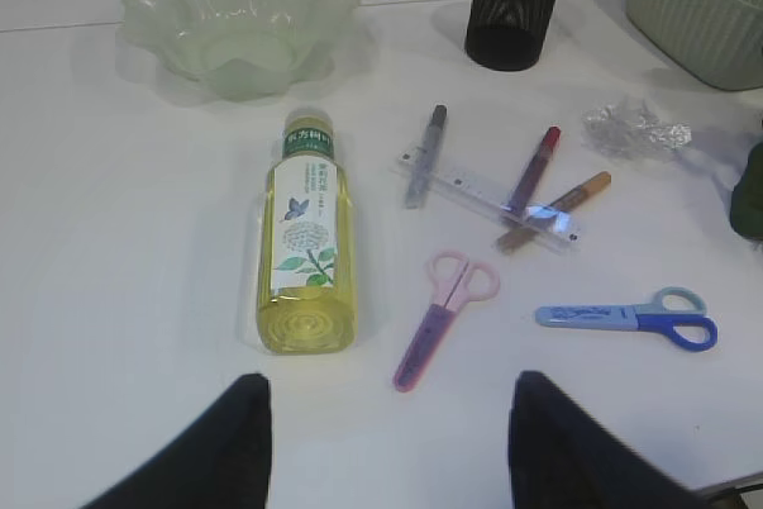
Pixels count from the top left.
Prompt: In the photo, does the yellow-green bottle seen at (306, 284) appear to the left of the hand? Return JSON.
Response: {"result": true}

